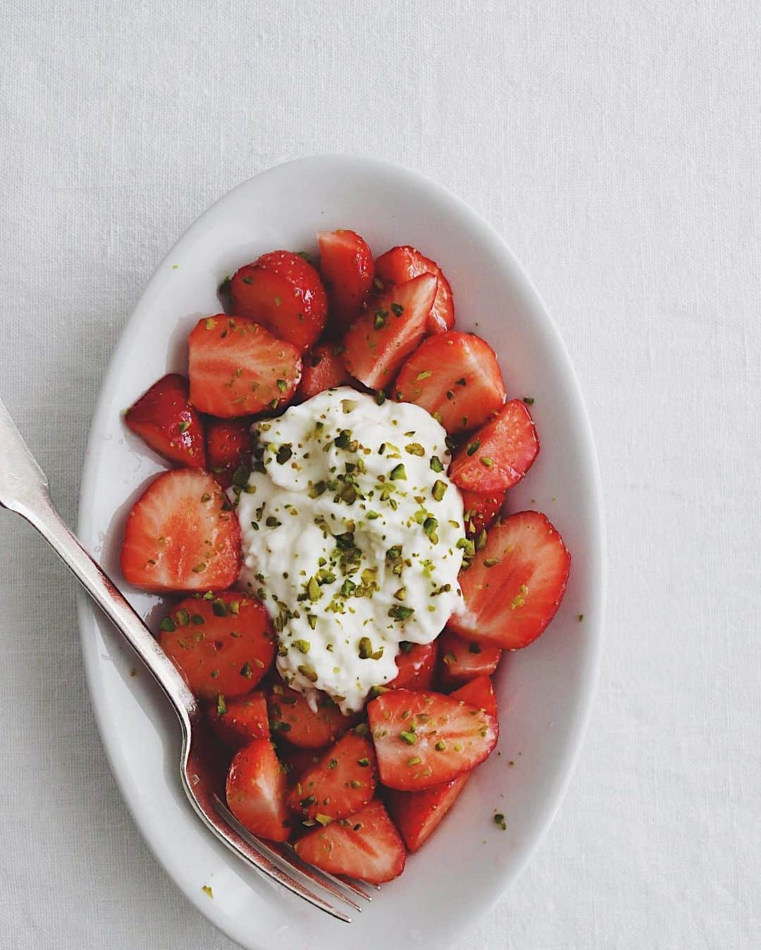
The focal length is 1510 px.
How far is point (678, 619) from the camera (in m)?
0.395
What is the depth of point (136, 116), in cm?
39.3
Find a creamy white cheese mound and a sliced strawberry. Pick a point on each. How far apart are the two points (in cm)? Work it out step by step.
Creamy white cheese mound: pixel (351, 538), depth ≈ 35.1 cm
Sliced strawberry: pixel (514, 583), depth ≈ 35.2 cm
Gap in the image plane ≈ 3.9 cm
Depth gap = 35.2 − 35.1 = 0.1 cm
Distance = √(gap in the image plane² + depth gap²) = √(3.9² + 0.1²) = 3.9 cm
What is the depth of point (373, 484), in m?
0.347
